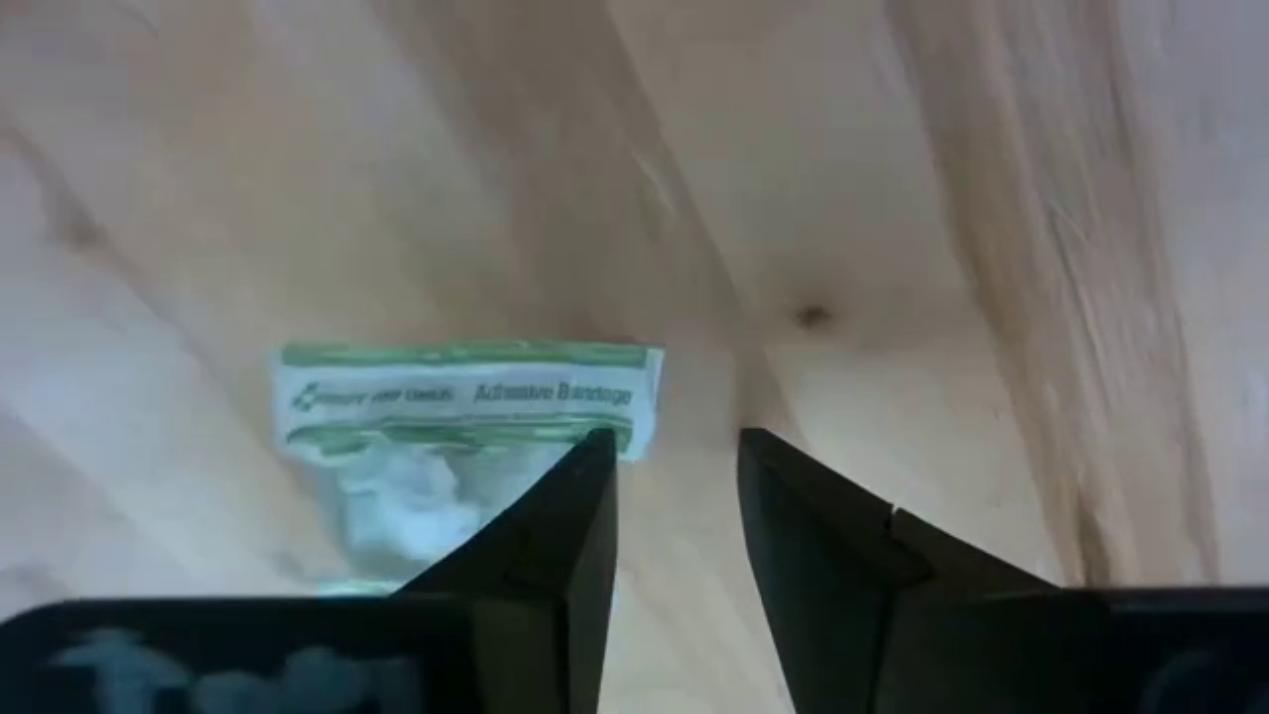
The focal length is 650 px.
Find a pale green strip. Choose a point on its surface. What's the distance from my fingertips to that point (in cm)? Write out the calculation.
Where the fingertips would meet: pixel (696, 467), depth: about 10.9 cm
Pale green strip: pixel (464, 354), depth: about 10.9 cm
Forward = object depth - fingertip depth = 10.9 - 10.9 = 0.0 cm
Right of the fingertips: about -3.9 cm
Down from the fingertips: about -1.9 cm
Distance = sqrt(forward^2 + right^2 + down^2) = sqrt(0.0^2 + (-3.9)^2 + (-1.9)^2) = 4.3 cm
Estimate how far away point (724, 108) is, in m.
0.09
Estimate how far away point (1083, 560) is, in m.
0.12
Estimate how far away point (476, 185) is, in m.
0.10
